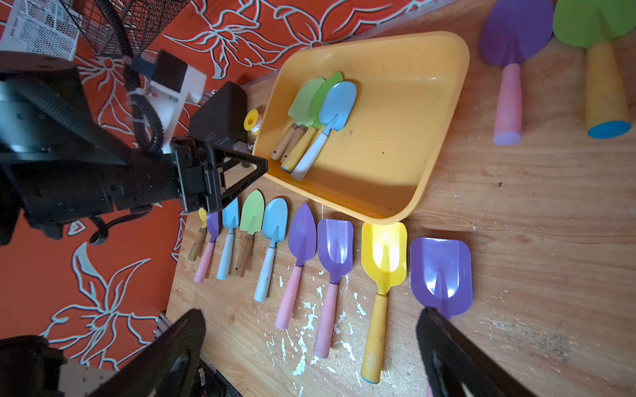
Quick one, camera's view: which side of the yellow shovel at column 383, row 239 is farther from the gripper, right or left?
right
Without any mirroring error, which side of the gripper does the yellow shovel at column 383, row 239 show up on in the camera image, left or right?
right
